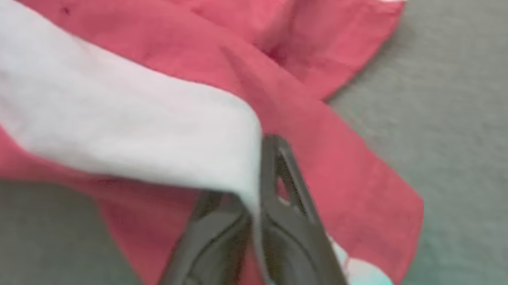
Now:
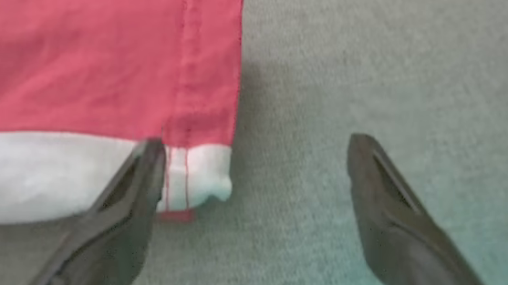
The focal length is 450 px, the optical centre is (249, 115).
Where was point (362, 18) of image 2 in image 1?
out of view
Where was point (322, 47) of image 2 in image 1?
out of view
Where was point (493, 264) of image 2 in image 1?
out of view
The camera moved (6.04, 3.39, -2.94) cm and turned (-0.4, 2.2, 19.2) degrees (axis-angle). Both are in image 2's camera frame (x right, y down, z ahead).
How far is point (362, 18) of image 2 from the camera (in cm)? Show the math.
In image 1: out of view, so can't triangulate
Depth by eye ≈ 17.9 cm
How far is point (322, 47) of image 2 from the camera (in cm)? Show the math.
In image 1: out of view, so can't triangulate
Depth by eye ≈ 17.1 cm
